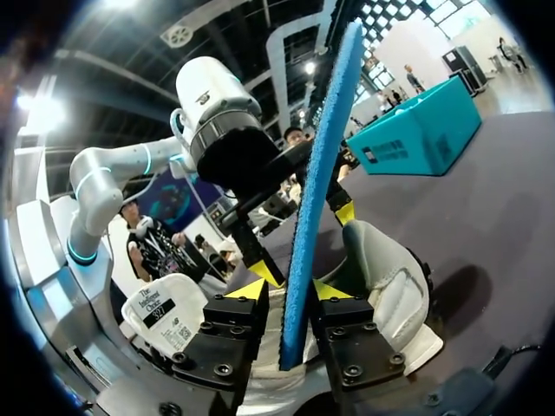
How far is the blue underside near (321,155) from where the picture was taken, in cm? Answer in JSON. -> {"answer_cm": 7.1}
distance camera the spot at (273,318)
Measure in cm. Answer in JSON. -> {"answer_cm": 13.2}
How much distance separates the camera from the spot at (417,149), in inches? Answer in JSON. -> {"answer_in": 11.1}
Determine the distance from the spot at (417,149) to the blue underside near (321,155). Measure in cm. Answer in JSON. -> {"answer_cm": 33.7}
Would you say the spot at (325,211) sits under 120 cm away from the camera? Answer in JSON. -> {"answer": true}
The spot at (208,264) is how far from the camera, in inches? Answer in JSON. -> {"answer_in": 111.0}
